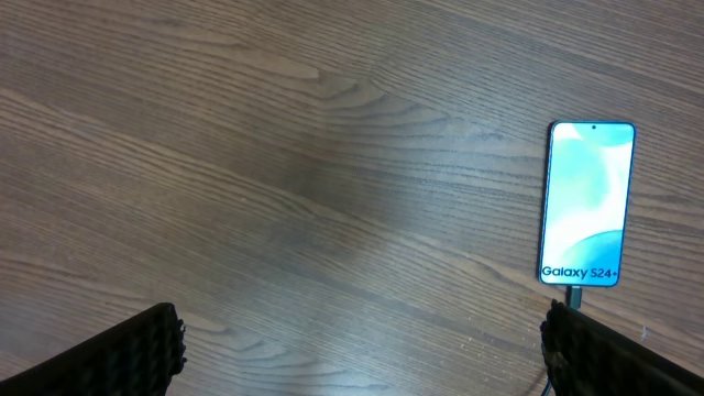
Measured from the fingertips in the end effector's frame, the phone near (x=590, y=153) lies 221 mm right, 35 mm down and 245 mm forward.
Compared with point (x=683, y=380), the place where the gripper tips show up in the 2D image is higher.
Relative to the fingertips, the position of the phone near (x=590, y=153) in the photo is higher.
